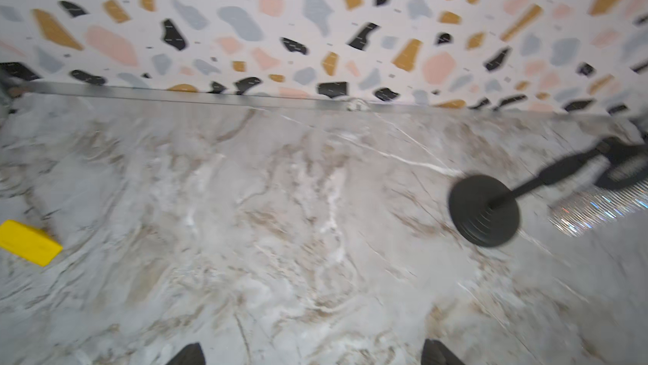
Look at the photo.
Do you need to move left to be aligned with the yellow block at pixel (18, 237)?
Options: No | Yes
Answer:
Yes
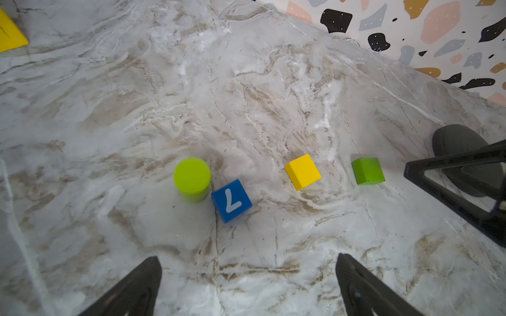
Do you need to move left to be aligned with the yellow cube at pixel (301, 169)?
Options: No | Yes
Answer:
No
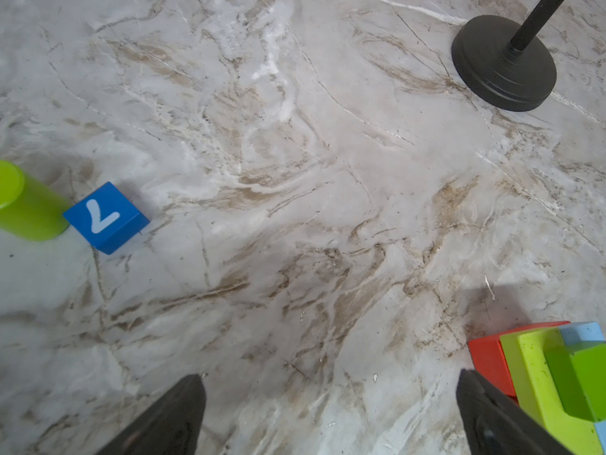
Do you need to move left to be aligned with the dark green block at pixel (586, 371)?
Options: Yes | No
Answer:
No
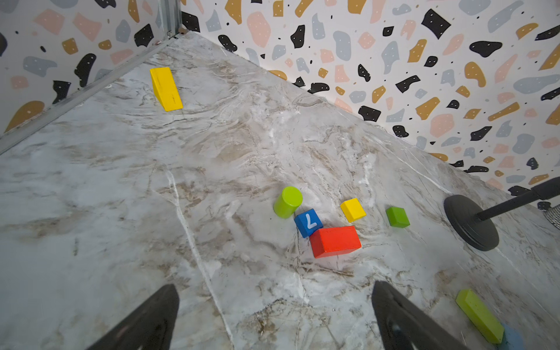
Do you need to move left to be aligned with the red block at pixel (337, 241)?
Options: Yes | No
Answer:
No
